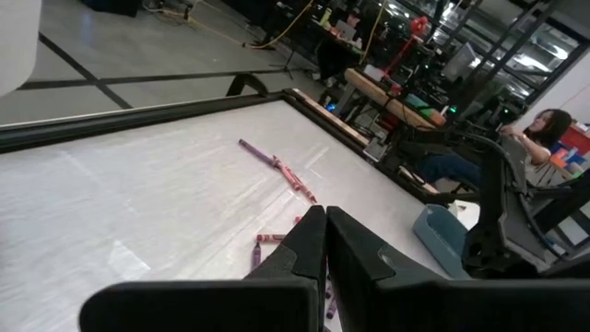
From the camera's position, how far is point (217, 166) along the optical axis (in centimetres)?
47.3

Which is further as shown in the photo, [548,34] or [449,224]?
[548,34]

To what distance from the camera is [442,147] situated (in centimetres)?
48.6

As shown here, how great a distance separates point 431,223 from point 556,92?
278.5 cm

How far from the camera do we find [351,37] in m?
2.895

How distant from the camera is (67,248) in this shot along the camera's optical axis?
0.857 feet

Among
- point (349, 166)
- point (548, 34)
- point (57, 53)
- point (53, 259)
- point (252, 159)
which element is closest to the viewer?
point (53, 259)

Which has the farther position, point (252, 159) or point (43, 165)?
point (252, 159)

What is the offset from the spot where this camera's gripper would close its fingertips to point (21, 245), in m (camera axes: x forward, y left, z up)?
(0.135, 0.238, -0.046)

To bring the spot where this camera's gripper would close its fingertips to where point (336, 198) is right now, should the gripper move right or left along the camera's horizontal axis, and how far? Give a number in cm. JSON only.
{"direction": "right", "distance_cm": 6.7}

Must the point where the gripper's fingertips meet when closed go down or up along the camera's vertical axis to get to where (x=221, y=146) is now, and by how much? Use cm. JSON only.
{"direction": "up", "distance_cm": 5.7}

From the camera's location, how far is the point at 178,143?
0.467 metres

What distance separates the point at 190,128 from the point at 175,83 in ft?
6.318

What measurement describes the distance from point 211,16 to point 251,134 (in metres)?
3.716

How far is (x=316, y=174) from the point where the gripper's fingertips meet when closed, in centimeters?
52.1

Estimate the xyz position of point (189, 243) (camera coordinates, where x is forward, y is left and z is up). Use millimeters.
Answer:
(333, 120, -84)

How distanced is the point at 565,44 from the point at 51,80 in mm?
3730

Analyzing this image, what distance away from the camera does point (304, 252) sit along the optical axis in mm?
71

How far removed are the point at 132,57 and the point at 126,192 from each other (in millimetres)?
2244

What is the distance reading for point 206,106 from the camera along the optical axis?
23.30 inches

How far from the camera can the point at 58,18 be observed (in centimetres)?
206.0

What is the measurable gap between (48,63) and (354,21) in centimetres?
241.5

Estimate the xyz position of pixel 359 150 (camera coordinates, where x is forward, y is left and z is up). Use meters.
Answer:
(0.835, -0.176, 0.048)

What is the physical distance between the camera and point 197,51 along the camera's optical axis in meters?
3.008

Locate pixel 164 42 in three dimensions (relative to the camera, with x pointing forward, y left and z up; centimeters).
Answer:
(272.0, 121.4, 114.6)

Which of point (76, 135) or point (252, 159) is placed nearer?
point (76, 135)

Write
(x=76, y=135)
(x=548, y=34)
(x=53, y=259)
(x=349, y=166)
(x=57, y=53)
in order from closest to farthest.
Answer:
(x=53, y=259)
(x=76, y=135)
(x=349, y=166)
(x=57, y=53)
(x=548, y=34)
